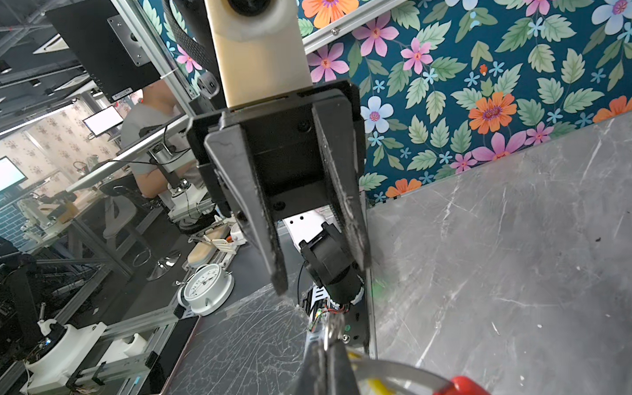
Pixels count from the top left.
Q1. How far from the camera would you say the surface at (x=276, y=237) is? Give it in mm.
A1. 141 mm

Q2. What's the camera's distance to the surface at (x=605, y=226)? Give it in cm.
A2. 43.2 cm

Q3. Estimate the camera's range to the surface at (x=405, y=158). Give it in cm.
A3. 76.5 cm

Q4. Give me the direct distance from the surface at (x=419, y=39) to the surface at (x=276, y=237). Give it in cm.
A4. 63.2 cm

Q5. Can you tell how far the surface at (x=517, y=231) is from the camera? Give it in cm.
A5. 49.9 cm

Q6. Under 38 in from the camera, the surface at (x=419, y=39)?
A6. yes

